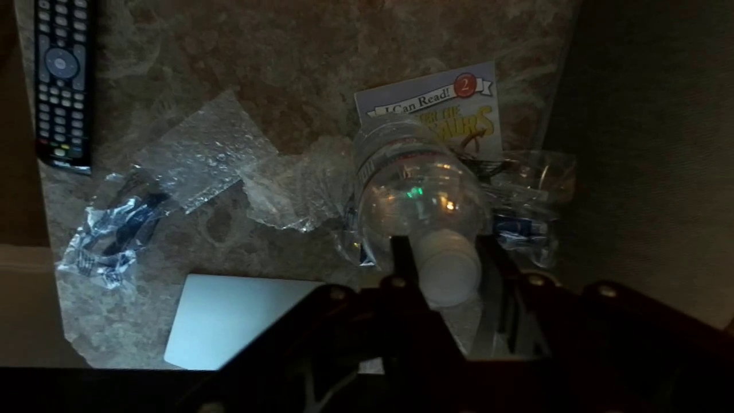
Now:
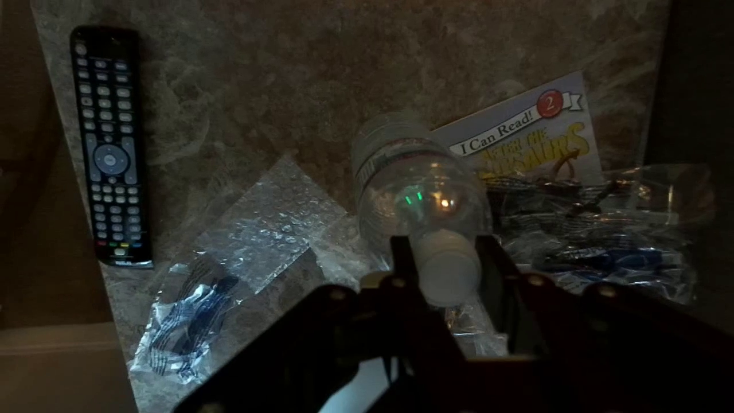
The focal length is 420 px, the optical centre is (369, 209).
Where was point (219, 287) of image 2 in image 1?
[152, 202]
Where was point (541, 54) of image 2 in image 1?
[462, 40]
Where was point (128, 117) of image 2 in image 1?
[83, 26]
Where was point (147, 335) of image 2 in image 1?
[77, 237]
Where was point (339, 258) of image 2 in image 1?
[266, 191]
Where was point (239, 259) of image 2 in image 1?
[174, 178]
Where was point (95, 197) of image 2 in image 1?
[41, 97]
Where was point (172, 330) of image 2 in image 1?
[102, 238]
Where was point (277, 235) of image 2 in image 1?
[212, 162]
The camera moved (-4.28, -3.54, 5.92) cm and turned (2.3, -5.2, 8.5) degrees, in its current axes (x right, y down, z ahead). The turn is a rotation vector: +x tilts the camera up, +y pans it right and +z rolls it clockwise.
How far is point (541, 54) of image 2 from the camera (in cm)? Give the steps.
In image 1: (462, 40)
Lens distortion: small
Without the rotation = (462, 40) rotated by (-2.3, 5.2, -8.5) degrees = (476, 41)
Parallax in x = 476 - 541 = -65 px
Pixels from centre = 476 - 369 = 107 px
Depth = (focal length * move right - pixels from centre * move ahead) / parallax = (420 * (-4.28) - 107 * 5.92) / (-65) = (-1797.6 - 633.44) / (-65) = -2431.04 / (-65) = 37.4 cm
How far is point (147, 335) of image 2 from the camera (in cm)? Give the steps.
In image 1: (77, 237)
Lens distortion: small
Without the rotation = (77, 237) rotated by (-2.3, 5.2, -8.5) degrees = (137, 290)
Parallax in y = 290 - 335 = -45 px
Pixels from centre = 290 - 209 = 81 px
Depth = (focal length * move down - pixels from centre * move ahead) / parallax = (420 * (-3.54) - 81 * 5.92) / (-45) = (-1486.8 - 479.52) / (-45) = -1966.32 / (-45) = 43.7 cm
